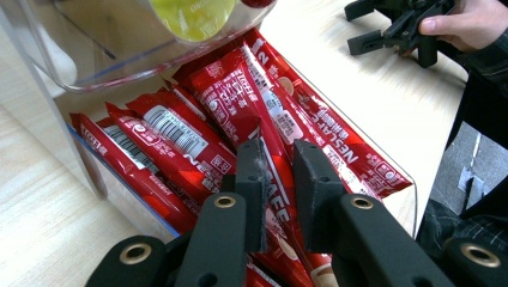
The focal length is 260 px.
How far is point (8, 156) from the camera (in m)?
0.16
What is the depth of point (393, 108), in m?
0.30
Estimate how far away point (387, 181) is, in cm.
16.2
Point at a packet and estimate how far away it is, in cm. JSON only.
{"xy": [127, 160], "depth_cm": 11.2}
